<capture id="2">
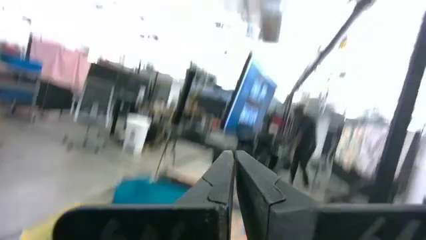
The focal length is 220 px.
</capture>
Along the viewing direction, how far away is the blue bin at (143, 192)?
2.1 feet.

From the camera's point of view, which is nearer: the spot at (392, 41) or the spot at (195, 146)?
The spot at (195, 146).

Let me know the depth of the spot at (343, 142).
15.5 feet.

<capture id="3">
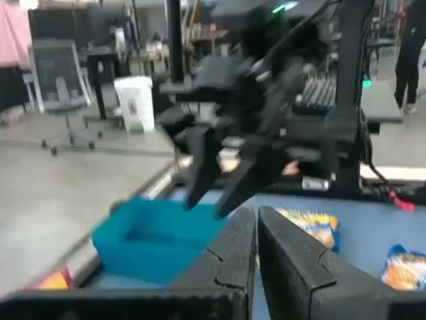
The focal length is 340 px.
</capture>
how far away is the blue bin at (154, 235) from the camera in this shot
1.9 feet.

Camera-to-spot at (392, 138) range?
10.2 feet.

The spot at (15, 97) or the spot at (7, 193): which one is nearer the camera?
The spot at (7, 193).

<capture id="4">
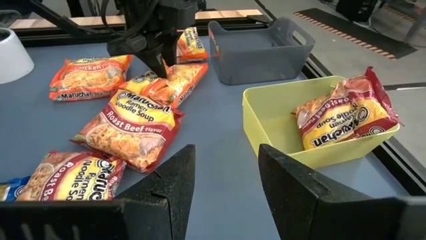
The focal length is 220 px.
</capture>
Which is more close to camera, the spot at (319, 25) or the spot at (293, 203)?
The spot at (293, 203).

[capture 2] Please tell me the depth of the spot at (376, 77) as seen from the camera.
12.5 feet.

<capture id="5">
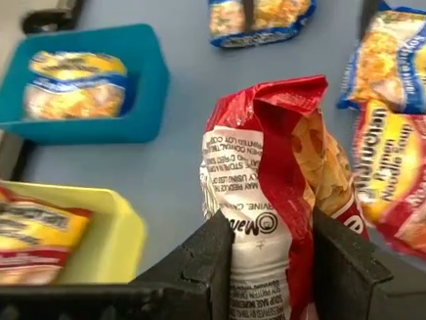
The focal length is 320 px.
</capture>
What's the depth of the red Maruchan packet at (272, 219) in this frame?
0.3 feet.

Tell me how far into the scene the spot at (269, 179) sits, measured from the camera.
0.3 feet.

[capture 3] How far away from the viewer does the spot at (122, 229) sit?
1.8 feet.

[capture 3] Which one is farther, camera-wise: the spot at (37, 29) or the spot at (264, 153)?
The spot at (37, 29).

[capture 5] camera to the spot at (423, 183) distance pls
0.8 feet.

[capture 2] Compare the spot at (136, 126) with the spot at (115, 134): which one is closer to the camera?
The spot at (136, 126).

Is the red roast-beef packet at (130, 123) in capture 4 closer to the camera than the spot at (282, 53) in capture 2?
Yep.

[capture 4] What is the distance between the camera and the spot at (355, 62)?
7.0 feet.

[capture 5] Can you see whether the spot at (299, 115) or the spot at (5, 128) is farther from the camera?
The spot at (5, 128).

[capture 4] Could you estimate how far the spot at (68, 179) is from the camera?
0.8 feet.

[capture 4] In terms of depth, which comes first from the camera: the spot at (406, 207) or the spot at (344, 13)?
The spot at (406, 207).

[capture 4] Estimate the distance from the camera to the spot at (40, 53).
1.6 feet.

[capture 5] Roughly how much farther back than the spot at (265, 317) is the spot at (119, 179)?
0.9 feet.

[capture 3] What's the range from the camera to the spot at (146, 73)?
15.4 feet.

